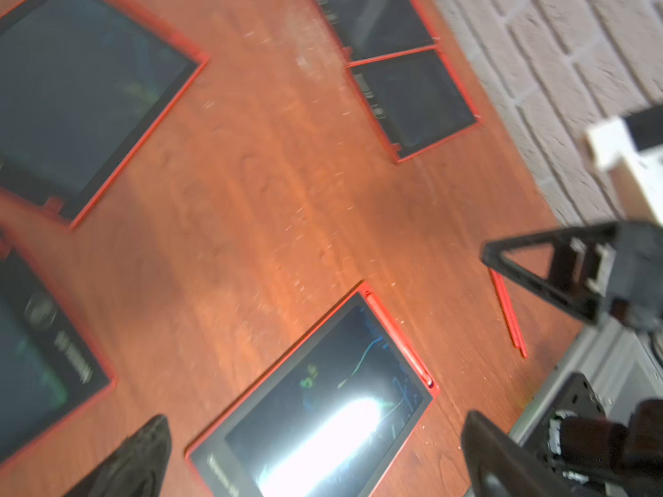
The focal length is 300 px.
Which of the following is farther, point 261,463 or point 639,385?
point 639,385

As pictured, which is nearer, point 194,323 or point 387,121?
point 194,323

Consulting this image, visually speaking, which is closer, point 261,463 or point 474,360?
point 261,463

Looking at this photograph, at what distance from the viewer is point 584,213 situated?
53.2cm

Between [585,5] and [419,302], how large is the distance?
0.468 m

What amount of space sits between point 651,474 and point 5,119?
638 mm

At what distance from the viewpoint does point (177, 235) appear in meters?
0.263

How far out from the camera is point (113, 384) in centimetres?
21.6

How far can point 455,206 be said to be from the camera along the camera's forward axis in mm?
423

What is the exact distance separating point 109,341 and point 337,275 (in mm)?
207

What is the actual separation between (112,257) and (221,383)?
133 mm

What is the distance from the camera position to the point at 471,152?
0.473 metres

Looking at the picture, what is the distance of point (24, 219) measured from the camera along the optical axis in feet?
0.721

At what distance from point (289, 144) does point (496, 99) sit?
1.467 feet

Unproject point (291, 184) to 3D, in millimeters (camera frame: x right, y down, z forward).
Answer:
(-45, -66, 326)

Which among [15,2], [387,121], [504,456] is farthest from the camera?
[387,121]

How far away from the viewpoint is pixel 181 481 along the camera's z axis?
0.719 ft

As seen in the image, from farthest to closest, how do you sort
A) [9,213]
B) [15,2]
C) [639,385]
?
[639,385]
[15,2]
[9,213]

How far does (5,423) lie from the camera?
0.187 meters

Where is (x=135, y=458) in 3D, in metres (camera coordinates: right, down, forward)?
(-0.049, 0.049, 0.071)

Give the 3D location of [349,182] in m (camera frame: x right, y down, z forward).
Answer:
(0.021, -0.074, 0.359)

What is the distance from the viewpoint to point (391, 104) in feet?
1.391

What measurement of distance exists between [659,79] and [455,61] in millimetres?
264
